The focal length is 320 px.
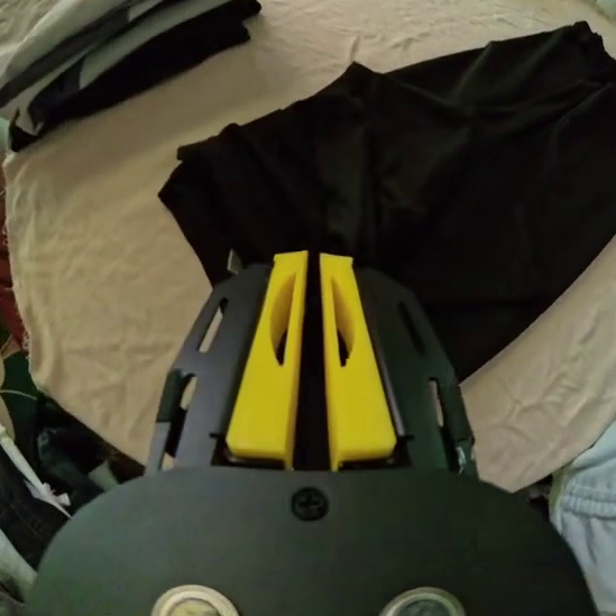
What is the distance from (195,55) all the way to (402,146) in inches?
8.54

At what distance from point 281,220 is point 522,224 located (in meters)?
0.19

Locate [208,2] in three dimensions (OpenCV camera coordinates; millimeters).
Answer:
(-97, -277, 195)

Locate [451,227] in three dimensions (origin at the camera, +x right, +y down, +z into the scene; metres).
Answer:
(0.105, -0.057, 0.212)

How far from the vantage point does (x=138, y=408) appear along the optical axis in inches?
7.99

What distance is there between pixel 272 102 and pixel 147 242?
0.15 m

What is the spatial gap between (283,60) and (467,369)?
0.31 meters

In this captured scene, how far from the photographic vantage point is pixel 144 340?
0.684 ft

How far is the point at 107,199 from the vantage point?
221 mm

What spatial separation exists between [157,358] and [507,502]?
0.698 feet

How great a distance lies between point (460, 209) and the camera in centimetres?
21.3

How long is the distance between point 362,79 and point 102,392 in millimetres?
333

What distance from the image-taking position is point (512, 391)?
204 mm

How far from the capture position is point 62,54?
16.3 centimetres

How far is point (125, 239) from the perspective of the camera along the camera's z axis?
21.7 centimetres

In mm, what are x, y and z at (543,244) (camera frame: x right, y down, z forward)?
(193, -46, 212)

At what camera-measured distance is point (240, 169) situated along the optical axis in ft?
0.69

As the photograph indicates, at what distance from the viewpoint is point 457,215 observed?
0.21 metres
